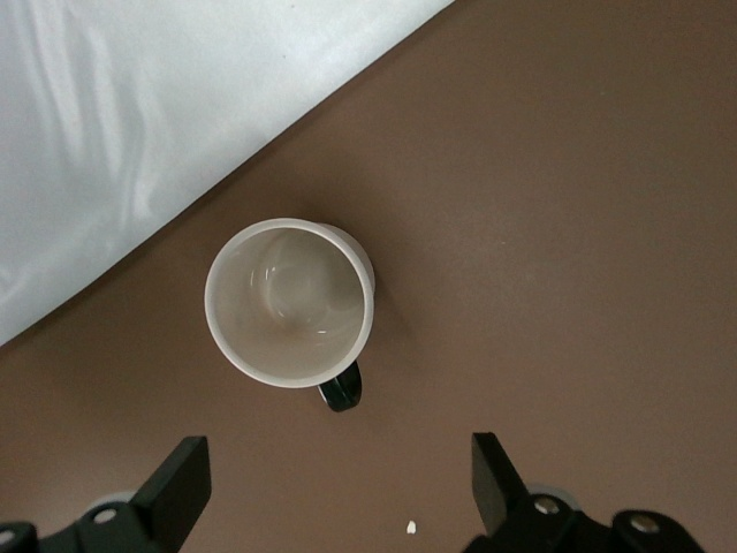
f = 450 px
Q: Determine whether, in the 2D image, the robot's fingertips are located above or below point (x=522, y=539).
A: Above
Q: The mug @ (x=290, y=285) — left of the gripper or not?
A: Yep
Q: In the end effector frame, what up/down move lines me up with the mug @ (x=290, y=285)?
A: Up: 3.5 cm
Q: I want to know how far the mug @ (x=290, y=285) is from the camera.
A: About 33.1 cm
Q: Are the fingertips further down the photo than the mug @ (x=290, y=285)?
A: Yep
